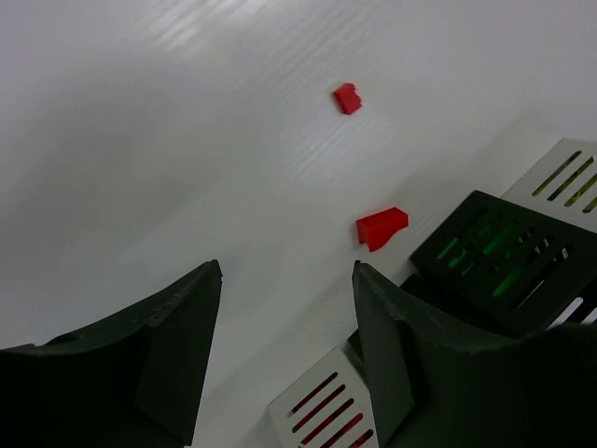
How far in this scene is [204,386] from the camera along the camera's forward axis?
26.1 centimetres

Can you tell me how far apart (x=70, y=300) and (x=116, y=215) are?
0.057 metres

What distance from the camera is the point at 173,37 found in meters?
0.177

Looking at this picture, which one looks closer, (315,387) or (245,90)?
(245,90)

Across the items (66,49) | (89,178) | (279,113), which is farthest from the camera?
(279,113)

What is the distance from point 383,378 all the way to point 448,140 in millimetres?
202

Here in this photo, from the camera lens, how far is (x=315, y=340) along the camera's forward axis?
0.282m

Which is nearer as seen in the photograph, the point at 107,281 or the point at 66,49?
the point at 66,49

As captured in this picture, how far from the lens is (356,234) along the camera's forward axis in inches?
10.17

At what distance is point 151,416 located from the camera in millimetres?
83

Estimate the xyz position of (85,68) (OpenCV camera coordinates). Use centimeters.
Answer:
(-10.1, -7.3, 16.9)

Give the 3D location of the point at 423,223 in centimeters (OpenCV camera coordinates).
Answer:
(9.1, -0.1, 27.6)

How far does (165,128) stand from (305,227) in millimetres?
104

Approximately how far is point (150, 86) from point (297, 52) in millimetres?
79

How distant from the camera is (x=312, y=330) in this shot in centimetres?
27.7

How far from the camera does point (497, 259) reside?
0.770 ft

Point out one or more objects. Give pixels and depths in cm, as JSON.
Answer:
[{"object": "containers", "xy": [485, 253], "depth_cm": 24.3}]

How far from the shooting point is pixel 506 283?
8.67 inches
